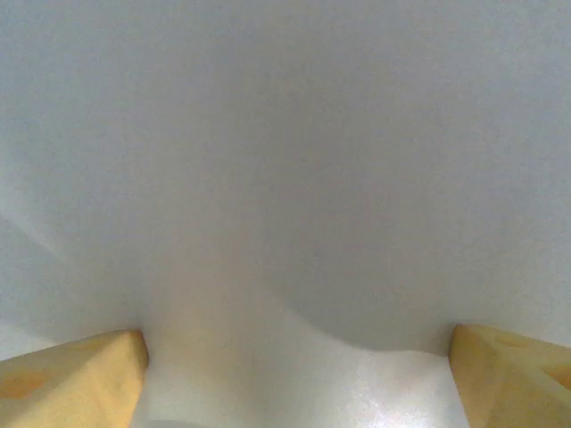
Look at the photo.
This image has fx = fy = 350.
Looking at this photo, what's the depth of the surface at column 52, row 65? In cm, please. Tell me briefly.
Estimated at 7 cm.
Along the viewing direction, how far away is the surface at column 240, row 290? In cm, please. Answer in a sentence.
The camera is 9 cm from the surface at column 240, row 290.
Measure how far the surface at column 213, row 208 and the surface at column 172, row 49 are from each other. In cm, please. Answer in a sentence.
I get 3 cm.
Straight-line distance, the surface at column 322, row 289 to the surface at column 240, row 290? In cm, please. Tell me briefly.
Straight line: 2 cm.
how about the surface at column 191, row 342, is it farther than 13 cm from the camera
No.
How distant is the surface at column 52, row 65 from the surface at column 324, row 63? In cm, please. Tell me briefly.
Around 6 cm, point to point.
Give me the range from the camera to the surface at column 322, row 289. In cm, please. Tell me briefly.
About 9 cm.
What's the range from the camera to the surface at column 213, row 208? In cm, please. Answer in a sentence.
The depth is 8 cm.
